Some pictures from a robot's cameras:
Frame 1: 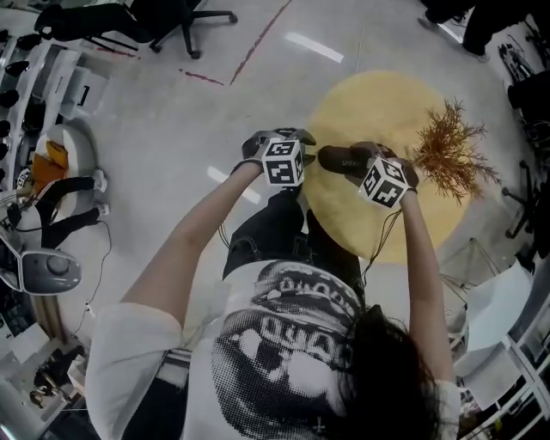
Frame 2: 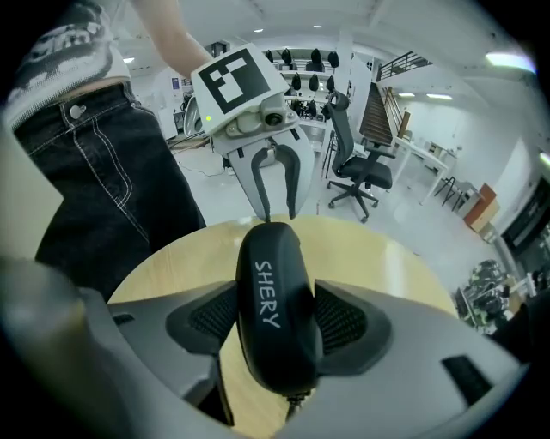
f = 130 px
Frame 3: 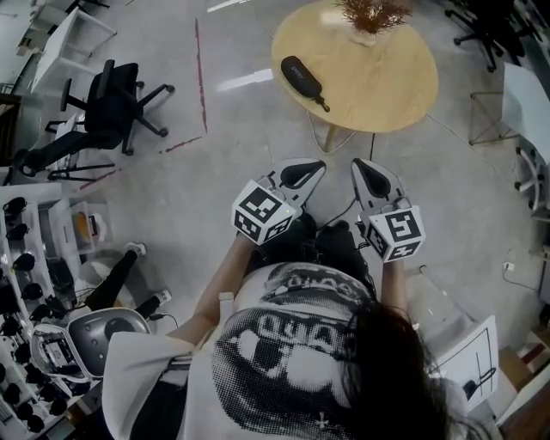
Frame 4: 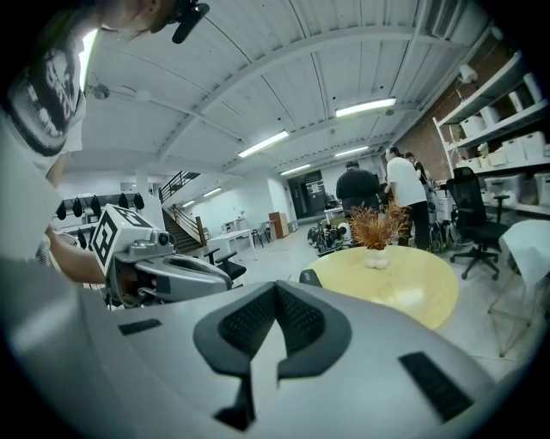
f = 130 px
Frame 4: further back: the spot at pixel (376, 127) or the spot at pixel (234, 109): The spot at pixel (376, 127).
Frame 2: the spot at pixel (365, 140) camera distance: 1.364 m.
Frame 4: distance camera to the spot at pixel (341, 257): 0.602 m.
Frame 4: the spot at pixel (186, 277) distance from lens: 0.104 m.
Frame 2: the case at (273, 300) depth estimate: 0.077 m.
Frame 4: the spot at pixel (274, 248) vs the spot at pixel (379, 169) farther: The spot at pixel (379, 169).
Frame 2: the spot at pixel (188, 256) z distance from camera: 0.160 m.
